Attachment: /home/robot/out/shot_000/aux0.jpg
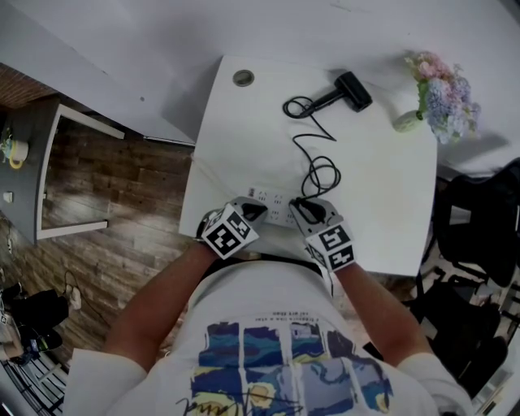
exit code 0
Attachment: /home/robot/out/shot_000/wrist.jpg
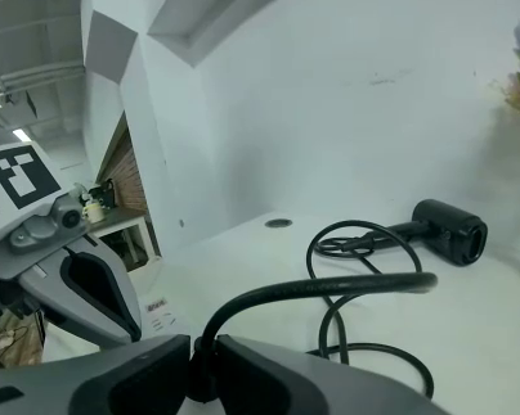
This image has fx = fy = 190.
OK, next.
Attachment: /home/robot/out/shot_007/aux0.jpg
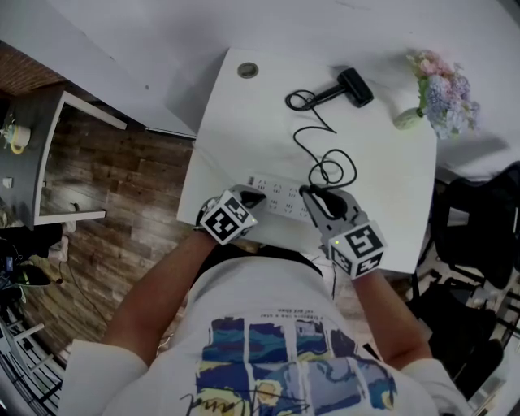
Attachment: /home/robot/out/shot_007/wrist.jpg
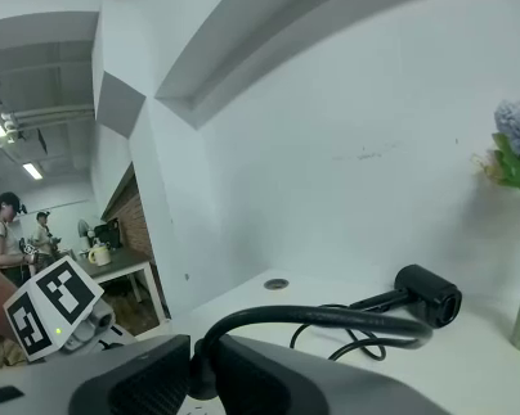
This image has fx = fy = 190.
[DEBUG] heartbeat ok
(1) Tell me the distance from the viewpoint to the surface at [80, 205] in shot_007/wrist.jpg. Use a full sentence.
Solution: The surface at [80, 205] in shot_007/wrist.jpg appears at a camera distance of 3.526 meters.
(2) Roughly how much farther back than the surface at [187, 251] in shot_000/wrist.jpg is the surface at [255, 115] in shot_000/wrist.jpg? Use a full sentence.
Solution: The depth offset of the surface at [255, 115] in shot_000/wrist.jpg relative to the surface at [187, 251] in shot_000/wrist.jpg is 0.184 meters.
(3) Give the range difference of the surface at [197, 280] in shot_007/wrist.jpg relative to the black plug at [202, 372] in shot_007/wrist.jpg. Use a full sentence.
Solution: The surface at [197, 280] in shot_007/wrist.jpg is more remote from the camera than the black plug at [202, 372] in shot_007/wrist.jpg by 0.636 meters.
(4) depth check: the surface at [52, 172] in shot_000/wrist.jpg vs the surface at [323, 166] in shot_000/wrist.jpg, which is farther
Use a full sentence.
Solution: From the camera's viewpoint, the farther of the surface at [52, 172] in shot_000/wrist.jpg and the surface at [323, 166] in shot_000/wrist.jpg is the surface at [323, 166] in shot_000/wrist.jpg.
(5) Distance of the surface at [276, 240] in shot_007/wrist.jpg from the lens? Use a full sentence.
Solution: Seen from the camera, the surface at [276, 240] in shot_007/wrist.jpg lies at a depth of 0.622 meters.
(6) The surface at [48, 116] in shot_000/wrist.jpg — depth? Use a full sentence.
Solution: The camera is separated from the surface at [48, 116] in shot_000/wrist.jpg by 2.615 meters.
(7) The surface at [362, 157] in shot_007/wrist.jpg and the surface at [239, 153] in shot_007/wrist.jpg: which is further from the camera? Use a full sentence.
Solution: Between the surface at [362, 157] in shot_007/wrist.jpg and the surface at [239, 153] in shot_007/wrist.jpg, the more distant from the lens is the surface at [239, 153] in shot_007/wrist.jpg.
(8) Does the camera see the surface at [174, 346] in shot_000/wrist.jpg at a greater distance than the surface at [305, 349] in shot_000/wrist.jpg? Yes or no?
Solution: no
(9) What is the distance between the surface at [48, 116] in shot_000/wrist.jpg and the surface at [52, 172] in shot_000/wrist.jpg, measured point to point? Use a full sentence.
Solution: Taking depth into account, the surface at [48, 116] in shot_000/wrist.jpg and the surface at [52, 172] in shot_000/wrist.jpg are 5.472 meters apart.
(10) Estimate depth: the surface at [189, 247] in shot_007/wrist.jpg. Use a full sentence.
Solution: Seen from the camera, the surface at [189, 247] in shot_007/wrist.jpg lies at a depth of 0.712 meters.
